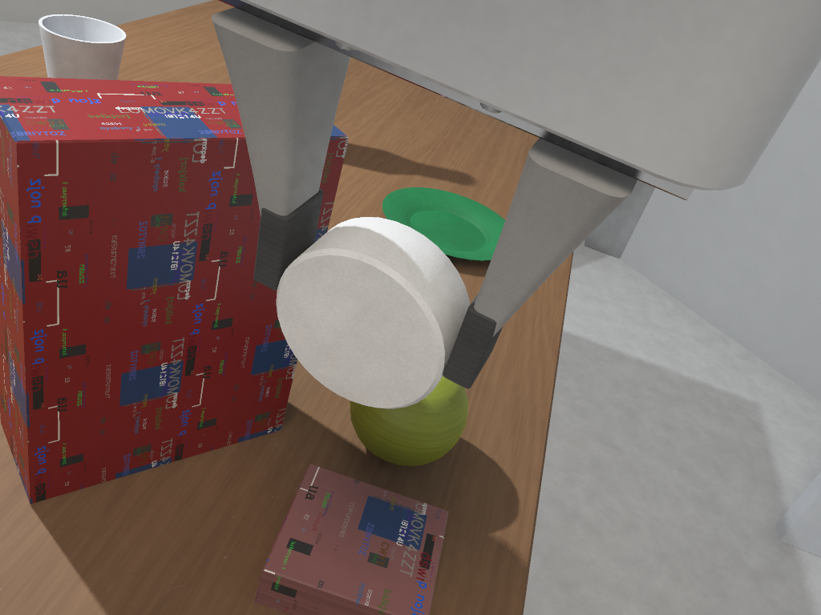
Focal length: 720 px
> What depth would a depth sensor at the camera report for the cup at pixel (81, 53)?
Around 70.2 cm.
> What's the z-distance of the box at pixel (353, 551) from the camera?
Around 37.3 cm.
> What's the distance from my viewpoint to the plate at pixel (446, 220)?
Around 78.0 cm.
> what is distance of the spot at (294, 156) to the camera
Around 17.8 cm.
